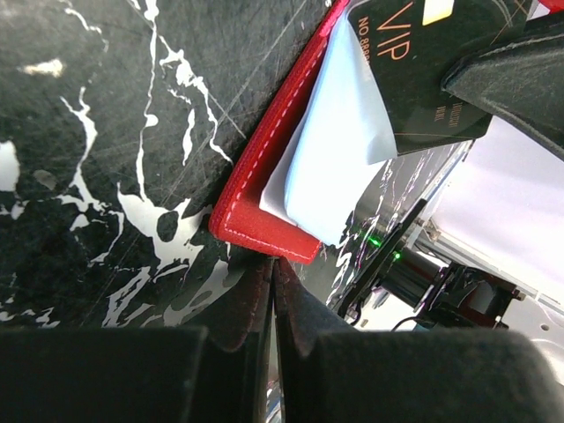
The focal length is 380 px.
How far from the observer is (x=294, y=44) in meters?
0.09

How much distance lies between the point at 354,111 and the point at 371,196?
0.13 meters

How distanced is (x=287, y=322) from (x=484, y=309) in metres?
0.41

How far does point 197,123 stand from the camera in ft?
0.26

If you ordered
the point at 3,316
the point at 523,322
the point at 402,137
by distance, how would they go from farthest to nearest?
the point at 523,322 > the point at 402,137 > the point at 3,316

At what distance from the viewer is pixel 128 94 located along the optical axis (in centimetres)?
6.2

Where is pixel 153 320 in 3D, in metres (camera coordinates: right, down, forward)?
(-0.036, 0.031, 0.107)

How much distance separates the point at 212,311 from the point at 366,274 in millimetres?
382

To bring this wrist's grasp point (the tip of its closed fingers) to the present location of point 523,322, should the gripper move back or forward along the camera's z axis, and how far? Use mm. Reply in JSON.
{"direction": "forward", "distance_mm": 258}

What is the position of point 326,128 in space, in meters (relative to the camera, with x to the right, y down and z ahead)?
(0.013, -0.024, 0.112)

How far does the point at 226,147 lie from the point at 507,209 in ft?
2.35

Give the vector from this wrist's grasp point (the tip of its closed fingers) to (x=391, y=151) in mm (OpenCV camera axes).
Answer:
(52, -45, 15)

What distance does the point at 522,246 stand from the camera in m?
0.71

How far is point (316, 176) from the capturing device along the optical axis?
0.12 m

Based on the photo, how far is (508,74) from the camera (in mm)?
124

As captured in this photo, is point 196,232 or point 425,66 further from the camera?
point 425,66

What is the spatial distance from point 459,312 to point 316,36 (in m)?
0.40

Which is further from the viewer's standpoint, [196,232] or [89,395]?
[196,232]

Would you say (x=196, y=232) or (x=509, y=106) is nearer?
(x=196, y=232)

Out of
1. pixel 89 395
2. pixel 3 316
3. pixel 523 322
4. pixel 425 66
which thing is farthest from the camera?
pixel 523 322

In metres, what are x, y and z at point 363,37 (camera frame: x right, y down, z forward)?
(0.023, -0.050, 0.110)

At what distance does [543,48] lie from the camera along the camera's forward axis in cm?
11.8

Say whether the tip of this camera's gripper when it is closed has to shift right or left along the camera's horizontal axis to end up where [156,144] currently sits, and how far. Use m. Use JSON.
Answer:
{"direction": "left", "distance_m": 0.020}

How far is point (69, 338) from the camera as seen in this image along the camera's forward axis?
0.03m

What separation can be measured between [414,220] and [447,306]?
0.434ft

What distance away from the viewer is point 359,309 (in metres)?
0.46

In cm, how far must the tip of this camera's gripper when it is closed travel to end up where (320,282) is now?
12.0
